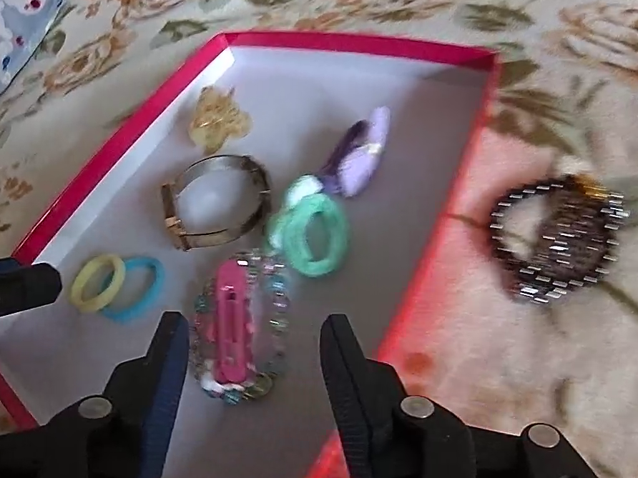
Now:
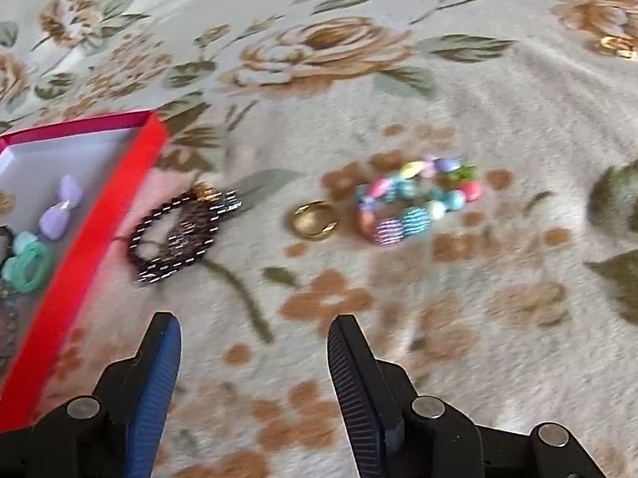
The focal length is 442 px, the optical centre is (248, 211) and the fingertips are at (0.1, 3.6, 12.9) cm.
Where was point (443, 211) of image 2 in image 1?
out of view
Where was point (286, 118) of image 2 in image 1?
out of view
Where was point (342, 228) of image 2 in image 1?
out of view
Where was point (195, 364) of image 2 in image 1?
[625, 437]
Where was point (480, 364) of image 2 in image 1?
out of view
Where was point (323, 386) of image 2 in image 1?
out of view
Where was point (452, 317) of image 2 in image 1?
out of view
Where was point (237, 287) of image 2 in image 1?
out of view
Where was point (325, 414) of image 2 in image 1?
out of view
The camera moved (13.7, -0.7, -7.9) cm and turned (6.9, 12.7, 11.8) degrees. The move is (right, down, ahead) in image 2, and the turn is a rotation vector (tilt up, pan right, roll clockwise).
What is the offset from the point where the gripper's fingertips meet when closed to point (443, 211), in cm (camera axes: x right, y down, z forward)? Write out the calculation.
Match in image 1: out of view, so can't triangulate
Depth by eye: about 18.9 cm
Right of the camera: about 9.0 cm
Down from the camera: about 0.0 cm
From the fingertips = (right, down, depth) - fingertips = (9.0, 0.0, 18.9) - (0.1, 3.6, 12.9) = (8.9, -3.6, 6.0) cm
Between the fingers? no
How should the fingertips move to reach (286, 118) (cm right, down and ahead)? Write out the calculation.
Match in image 1: out of view, so can't triangulate
Depth by eye: about 28.4 cm
Right of the camera = (x - centre x) * depth / focal length = (286 - 248) * 28.4 / 442 = 2.4 cm
Down from the camera = (y - centre y) * depth / focal length = (118 - 211) * 28.4 / 442 = -6.0 cm
From the fingertips = (right, down, depth) - fingertips = (2.4, -6.0, 28.4) - (0.1, 3.6, 12.9) = (2.3, -9.6, 15.5) cm
Between the fingers? no
